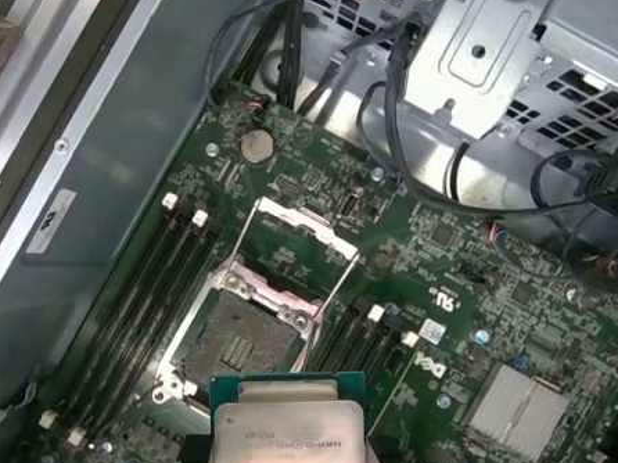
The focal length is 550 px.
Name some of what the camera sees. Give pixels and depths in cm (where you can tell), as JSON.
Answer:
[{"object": "thin wire lever", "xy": [345, 272]}, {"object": "cpu cover", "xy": [322, 229], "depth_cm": 28.3}]

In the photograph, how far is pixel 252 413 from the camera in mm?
154

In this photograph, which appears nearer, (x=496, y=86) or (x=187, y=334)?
(x=496, y=86)

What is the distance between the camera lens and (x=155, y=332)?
1.054ft

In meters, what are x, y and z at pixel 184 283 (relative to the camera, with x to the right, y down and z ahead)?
(-0.075, 0.031, 0.325)

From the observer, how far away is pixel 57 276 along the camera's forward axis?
25.4 cm

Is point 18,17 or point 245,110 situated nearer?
point 245,110

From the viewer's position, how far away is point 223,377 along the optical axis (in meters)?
0.16

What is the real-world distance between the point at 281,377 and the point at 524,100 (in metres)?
0.23

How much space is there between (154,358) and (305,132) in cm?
16.4

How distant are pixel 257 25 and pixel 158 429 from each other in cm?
25.5

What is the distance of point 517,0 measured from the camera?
0.26 meters

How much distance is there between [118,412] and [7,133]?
0.649ft

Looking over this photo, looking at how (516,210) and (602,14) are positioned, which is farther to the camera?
(516,210)

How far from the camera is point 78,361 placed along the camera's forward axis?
32.1 cm

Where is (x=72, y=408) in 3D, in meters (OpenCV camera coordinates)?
(-0.142, 0.106, 0.316)

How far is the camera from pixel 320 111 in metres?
0.35

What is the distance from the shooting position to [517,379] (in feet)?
1.06
